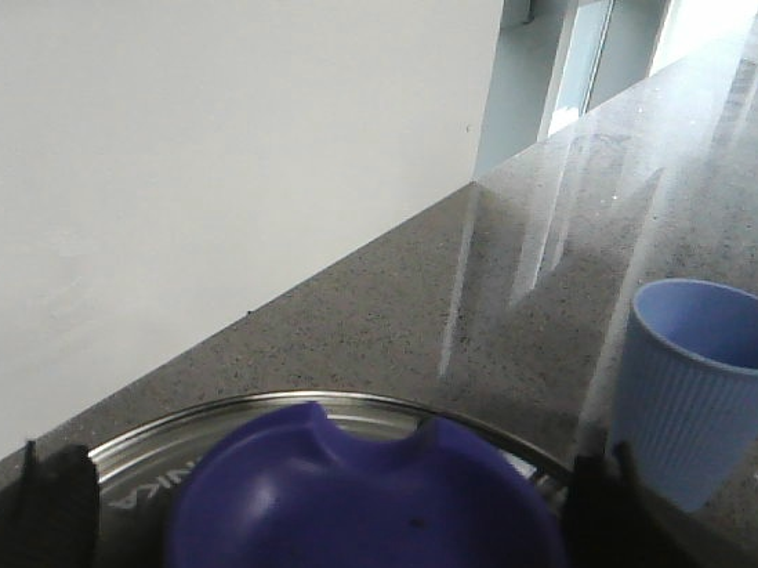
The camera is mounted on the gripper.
the rounded blue knob seen at (363, 546) sideways distance from gripper (mm; positive means right) = 5
the pale blue ribbed cup seen at (695, 389) sideways distance from gripper (mm; use signs: + is right) = 170
the rounded blue knob seen at (363, 546) depth from viewpoint (mm) = 111
fingers to the pale blue ribbed cup seen at (695, 389) forward along the gripper's axis (mm) = 186
EE-frame vertical error the rounded blue knob seen at (363, 546) (mm; count down as positive) = 4
